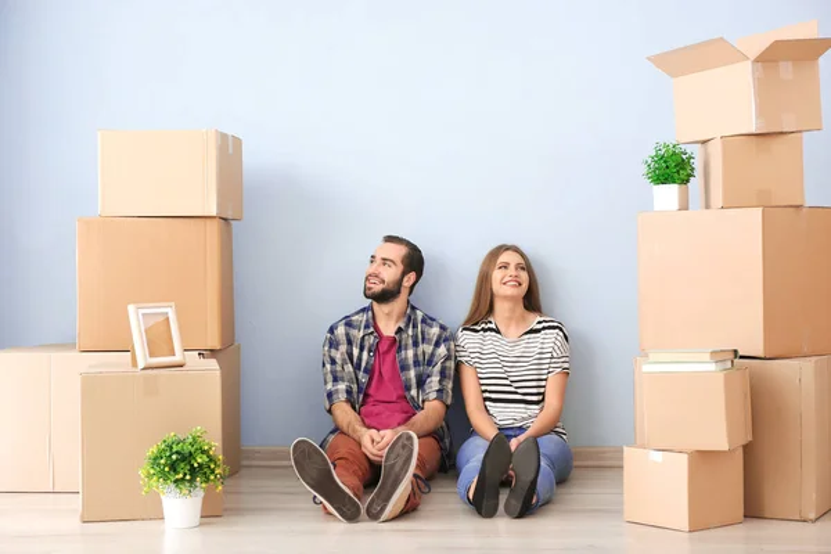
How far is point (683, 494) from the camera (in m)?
2.557
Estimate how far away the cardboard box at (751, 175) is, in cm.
274.2
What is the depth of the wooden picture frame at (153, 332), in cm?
274.0
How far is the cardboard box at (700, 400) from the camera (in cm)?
253.5
